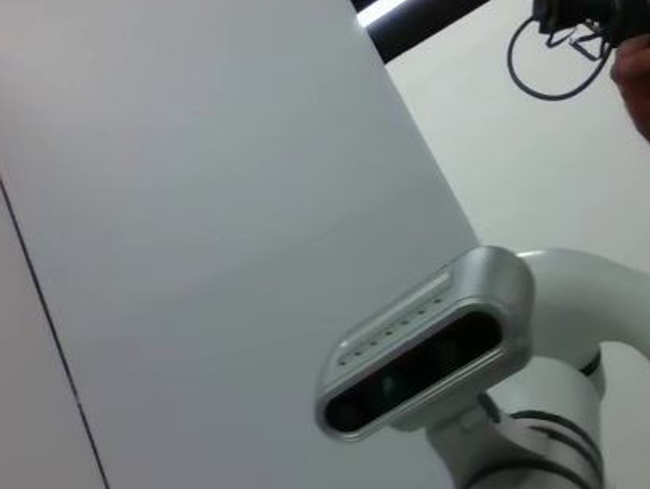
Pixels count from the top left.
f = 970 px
farther from camera: the spot at [103, 60] or the spot at [364, 310]?
The spot at [103, 60].

What's the camera depth reading for the spot at [256, 254]? Report lengths in inches.
Around 39.4 inches.

what depth is the spot at [332, 271] at
Report lengths in inches.
Around 38.0 inches.

